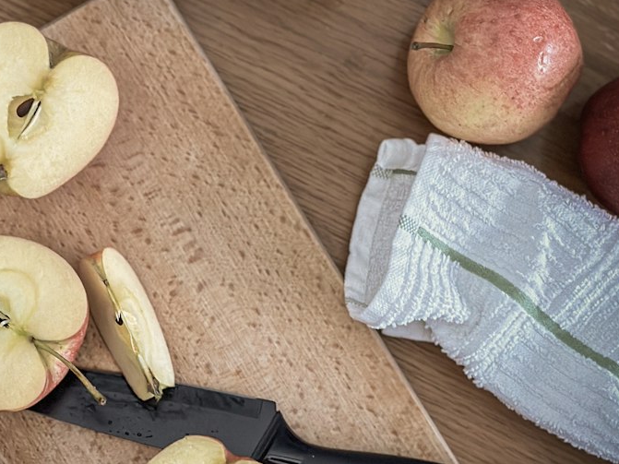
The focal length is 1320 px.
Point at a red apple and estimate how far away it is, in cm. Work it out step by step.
Pixel: (494, 59)
Edge pixels: (429, 118), (557, 0)
Apparent size = sqrt((557 - 429)^2 + (118 - 0)^2) = 174 px
Actual size: about 7.3 cm
Depth = focal length * actual size / apparent size = 1320 * 7.3 / 174 = 55.4 cm
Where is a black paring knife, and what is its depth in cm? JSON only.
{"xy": [303, 457], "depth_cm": 54.8}
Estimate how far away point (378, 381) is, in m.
0.573
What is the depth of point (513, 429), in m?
0.584
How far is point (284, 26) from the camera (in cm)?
59.6
